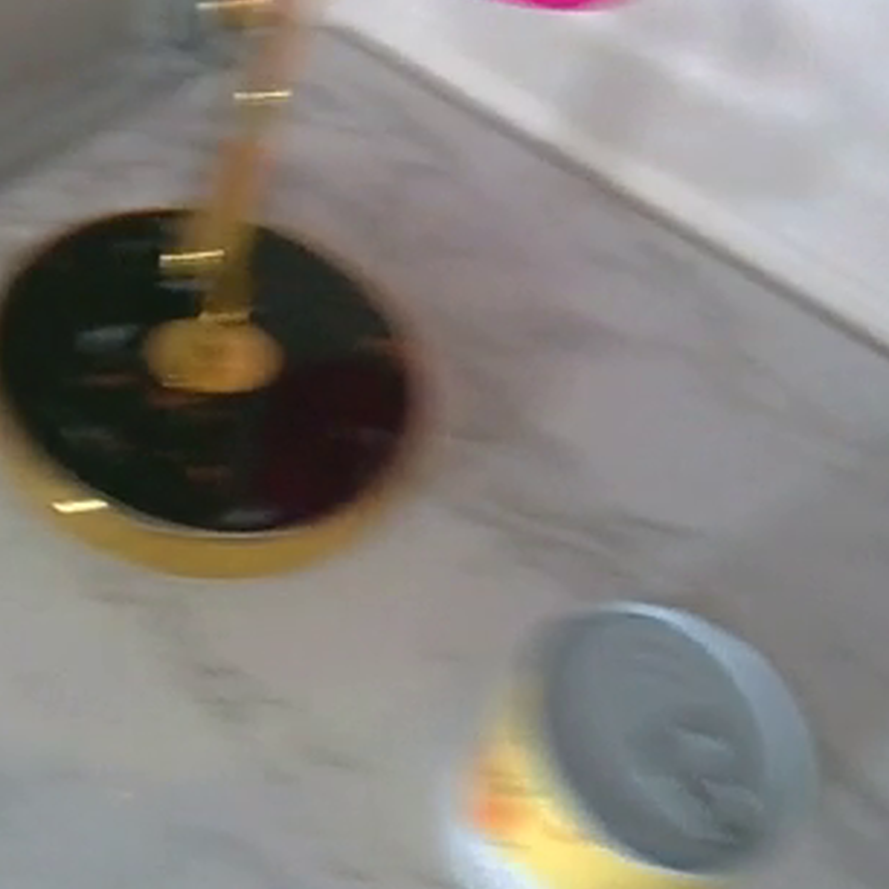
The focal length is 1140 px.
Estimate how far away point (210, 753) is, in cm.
31.8
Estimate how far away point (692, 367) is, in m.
0.48
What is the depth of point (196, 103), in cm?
51.2
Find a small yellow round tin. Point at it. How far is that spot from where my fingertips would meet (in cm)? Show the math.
Where the fingertips would meet: pixel (411, 805), depth ≈ 9.5 cm
Small yellow round tin: pixel (637, 771), depth ≈ 27.9 cm
Ahead = object depth - fingertip depth = 27.9 - 9.5 = 18.4 cm
Right of the fingertips ≈ 5.7 cm
Down from the fingertips ≈ 4.9 cm
Total distance = √(ahead² + right² + down²) = √(18.4² + 5.7² + 4.9²) = 19.9 cm
